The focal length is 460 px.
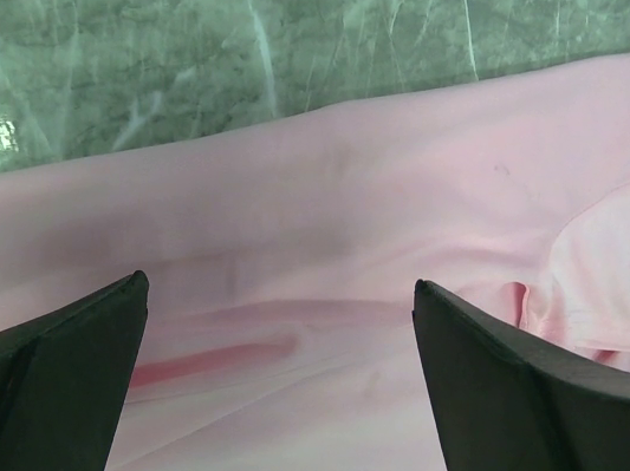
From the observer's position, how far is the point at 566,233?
0.948 ft

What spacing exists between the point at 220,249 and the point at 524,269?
0.608 ft

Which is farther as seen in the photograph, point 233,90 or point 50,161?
point 233,90

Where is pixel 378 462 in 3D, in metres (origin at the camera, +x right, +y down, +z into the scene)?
(0.034, 0.120, 0.245)

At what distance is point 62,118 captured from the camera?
0.152 meters

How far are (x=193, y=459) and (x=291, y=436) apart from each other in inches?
1.82

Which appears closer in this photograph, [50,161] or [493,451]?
[493,451]

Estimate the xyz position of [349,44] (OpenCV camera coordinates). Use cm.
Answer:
(1.5, -8.2, 19.7)

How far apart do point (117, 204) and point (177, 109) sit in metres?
0.042

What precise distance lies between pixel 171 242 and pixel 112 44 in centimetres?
7.3

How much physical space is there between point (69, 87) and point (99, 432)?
0.111 metres

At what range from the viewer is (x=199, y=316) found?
0.615ft

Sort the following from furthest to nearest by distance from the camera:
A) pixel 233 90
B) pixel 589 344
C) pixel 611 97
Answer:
pixel 589 344, pixel 611 97, pixel 233 90

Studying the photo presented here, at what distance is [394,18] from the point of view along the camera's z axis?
20.5 cm

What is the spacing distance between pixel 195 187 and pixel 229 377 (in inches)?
3.29

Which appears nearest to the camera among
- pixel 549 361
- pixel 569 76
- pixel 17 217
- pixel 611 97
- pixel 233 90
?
pixel 549 361

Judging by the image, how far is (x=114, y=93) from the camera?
15.8 centimetres

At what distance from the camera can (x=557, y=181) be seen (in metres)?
0.276

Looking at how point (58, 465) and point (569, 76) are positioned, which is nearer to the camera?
point (58, 465)

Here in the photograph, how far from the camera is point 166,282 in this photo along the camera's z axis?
0.179 m

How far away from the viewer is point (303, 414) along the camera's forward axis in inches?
8.63

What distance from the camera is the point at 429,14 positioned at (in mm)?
214

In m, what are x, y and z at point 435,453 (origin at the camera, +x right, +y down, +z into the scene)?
(0.068, 0.124, 0.264)
